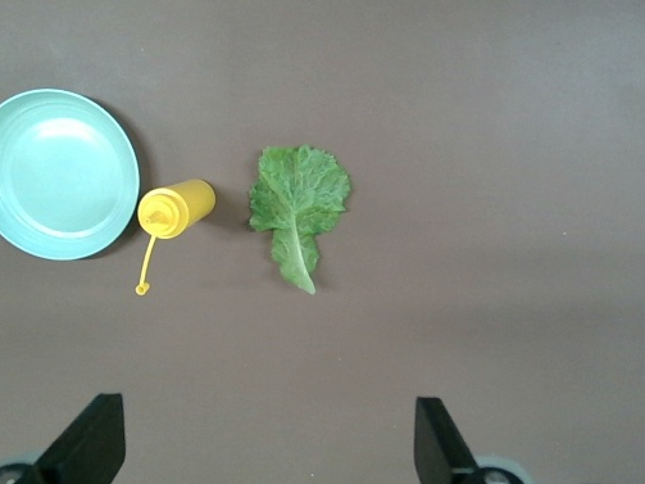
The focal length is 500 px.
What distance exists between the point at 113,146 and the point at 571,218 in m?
0.551

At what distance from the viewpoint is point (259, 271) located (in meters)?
0.614

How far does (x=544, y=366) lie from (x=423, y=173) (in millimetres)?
294

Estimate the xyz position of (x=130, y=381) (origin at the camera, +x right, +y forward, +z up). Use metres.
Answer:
(-0.252, 0.644, -0.183)

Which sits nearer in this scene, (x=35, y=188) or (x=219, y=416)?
(x=35, y=188)

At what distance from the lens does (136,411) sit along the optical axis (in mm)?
653

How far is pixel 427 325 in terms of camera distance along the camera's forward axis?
63.0 centimetres

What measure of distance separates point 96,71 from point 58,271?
25.1 centimetres

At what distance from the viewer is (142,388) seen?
0.646m

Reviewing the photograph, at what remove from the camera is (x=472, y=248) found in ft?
1.999

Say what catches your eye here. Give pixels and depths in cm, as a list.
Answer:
- green lettuce leaf [296,194]: 57.2 cm
- yellow squeeze bottle [178,208]: 44.9 cm
- mint-green plate [54,176]: 58.0 cm

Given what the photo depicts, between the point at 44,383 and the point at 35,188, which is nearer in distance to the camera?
the point at 35,188

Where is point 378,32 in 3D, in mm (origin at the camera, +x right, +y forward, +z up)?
(64, 556, 237)

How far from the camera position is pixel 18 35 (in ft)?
1.812

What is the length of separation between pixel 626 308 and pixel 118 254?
2.083 ft

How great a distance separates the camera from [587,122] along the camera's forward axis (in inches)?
22.78

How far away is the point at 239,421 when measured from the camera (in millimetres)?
657
